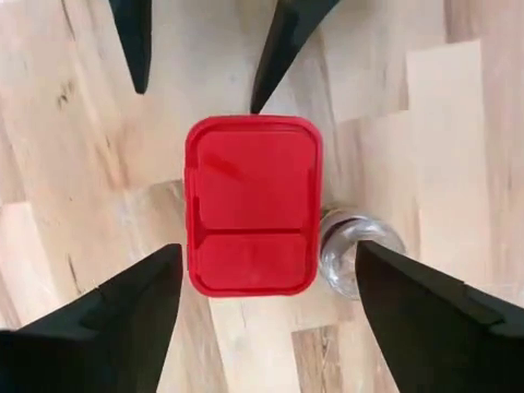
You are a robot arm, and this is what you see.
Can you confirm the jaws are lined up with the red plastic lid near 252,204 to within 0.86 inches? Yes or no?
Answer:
Yes
